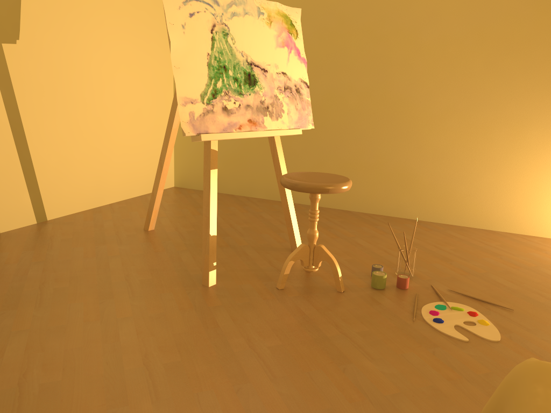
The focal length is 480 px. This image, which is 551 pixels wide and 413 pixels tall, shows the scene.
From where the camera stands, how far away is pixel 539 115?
3.34 metres

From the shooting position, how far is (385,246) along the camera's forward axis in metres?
3.11

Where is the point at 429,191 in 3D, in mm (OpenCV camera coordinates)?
(1203, -116, 3737)

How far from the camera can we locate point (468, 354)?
1.83m

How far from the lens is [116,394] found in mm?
1497

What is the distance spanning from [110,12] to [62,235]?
1.77m

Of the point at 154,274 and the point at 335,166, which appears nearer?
the point at 154,274

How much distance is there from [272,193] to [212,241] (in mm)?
1971

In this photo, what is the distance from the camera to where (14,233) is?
304cm

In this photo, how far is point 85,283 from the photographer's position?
2321 mm

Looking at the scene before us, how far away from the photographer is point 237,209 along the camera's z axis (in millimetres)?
3907

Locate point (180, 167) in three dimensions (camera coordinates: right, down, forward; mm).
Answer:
(-923, -379, 4636)

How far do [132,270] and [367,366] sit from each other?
1364mm

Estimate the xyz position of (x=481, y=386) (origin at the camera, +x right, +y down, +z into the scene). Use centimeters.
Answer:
(70, 61, 162)

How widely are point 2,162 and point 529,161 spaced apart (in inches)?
140

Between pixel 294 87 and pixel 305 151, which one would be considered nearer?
pixel 294 87

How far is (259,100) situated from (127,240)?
124 cm

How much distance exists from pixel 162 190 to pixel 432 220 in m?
2.09

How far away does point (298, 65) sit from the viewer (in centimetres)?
285

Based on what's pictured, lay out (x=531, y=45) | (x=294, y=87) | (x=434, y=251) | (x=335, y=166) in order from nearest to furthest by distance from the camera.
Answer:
(x=294, y=87) < (x=434, y=251) < (x=531, y=45) < (x=335, y=166)

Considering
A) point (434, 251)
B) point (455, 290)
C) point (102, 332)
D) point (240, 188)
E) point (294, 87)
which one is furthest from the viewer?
point (240, 188)

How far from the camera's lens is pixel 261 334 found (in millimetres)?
1905

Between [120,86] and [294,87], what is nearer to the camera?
[294,87]
